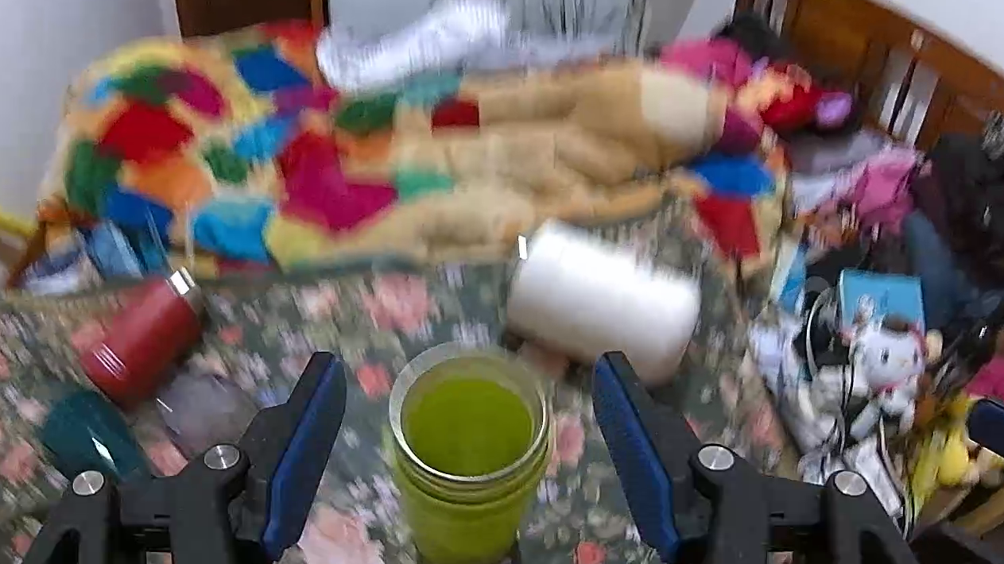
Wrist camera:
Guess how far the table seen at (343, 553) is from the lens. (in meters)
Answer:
0.258 meters.
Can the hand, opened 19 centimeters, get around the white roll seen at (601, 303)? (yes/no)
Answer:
Yes.
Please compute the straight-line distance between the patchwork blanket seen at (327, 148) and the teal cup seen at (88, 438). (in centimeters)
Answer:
55.5 centimeters.
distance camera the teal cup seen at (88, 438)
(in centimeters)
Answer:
23.5 centimeters.
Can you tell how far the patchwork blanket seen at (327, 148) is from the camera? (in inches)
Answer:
28.2 inches.
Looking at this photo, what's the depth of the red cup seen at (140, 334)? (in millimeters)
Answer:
318 millimeters.
